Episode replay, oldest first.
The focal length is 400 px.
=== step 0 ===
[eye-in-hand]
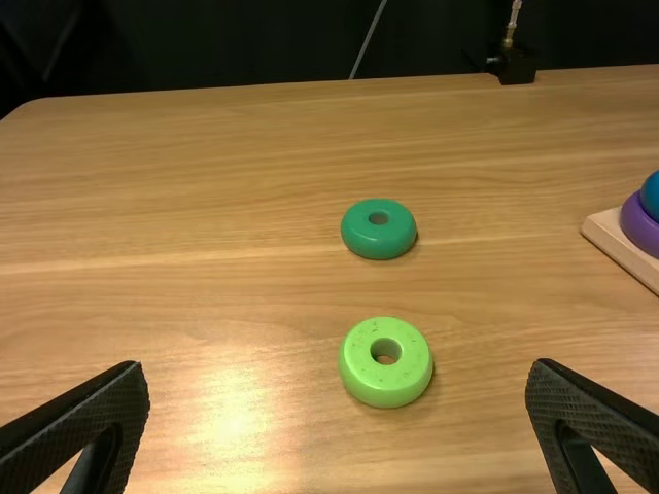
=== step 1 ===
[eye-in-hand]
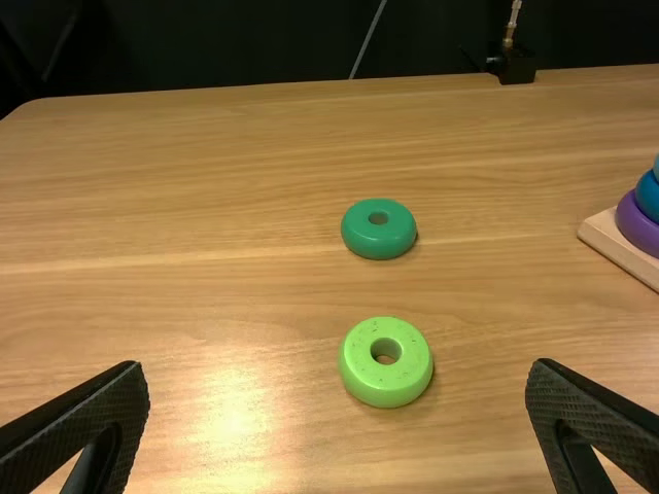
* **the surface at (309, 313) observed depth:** 26.8 centimeters
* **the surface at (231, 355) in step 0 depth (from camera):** 24.6 centimeters
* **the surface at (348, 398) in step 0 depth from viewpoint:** 22.2 centimeters
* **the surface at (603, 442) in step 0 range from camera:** 6.1 centimeters
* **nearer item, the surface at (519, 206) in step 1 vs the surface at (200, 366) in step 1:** the surface at (200, 366) in step 1
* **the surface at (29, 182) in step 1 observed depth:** 40.4 centimeters
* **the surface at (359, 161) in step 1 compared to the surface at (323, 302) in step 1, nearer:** the surface at (323, 302) in step 1
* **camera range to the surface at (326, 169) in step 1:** 40.1 centimeters
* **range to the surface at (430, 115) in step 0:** 48.4 centimeters
